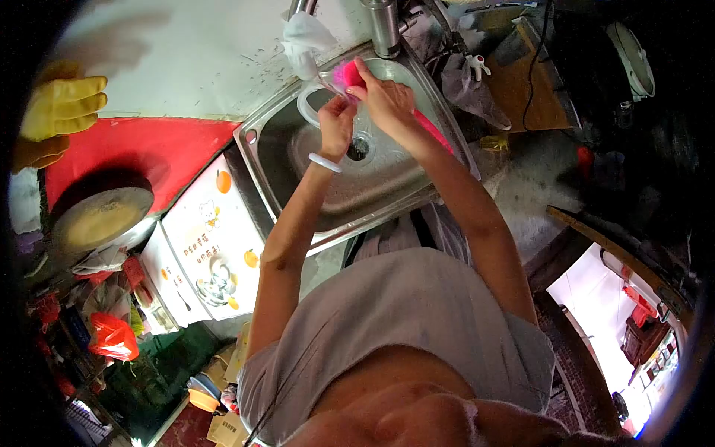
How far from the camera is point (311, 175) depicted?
0.351 metres

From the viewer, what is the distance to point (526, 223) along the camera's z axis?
1.107 meters

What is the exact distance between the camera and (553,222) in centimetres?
105.3

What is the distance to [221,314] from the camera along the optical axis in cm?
74.4

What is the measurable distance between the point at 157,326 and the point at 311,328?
1360 mm

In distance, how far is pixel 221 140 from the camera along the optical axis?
51.2 cm

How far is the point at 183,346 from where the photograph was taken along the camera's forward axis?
1.693 meters

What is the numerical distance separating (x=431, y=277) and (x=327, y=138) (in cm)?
25.4

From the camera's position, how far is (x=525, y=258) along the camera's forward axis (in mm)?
1174

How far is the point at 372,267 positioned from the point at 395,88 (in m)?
0.267

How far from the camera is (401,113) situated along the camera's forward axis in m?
0.296

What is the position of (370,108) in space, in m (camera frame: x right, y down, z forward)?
(0.022, -0.171, 0.308)

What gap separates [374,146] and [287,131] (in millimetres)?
266

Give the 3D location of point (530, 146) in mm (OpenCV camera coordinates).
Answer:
(1006, -448, 973)

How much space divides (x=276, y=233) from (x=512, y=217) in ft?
4.351

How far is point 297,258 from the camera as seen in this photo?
34.9 centimetres

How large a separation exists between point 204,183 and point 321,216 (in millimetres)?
406

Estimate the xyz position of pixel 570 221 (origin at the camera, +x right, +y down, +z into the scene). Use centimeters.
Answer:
(143.0, -1.8, 101.2)
